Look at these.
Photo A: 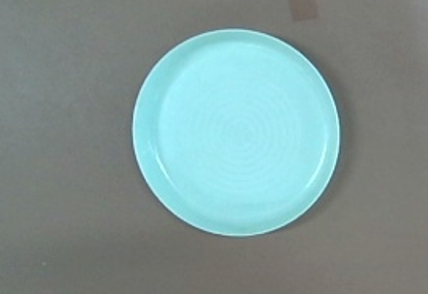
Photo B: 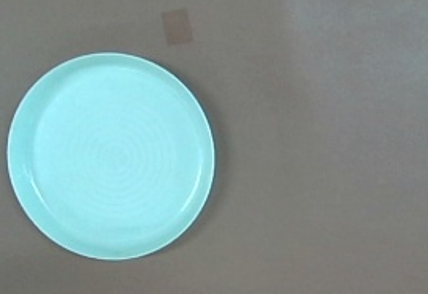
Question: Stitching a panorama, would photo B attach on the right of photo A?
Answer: yes

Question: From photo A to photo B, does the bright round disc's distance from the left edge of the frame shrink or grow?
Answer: shrink

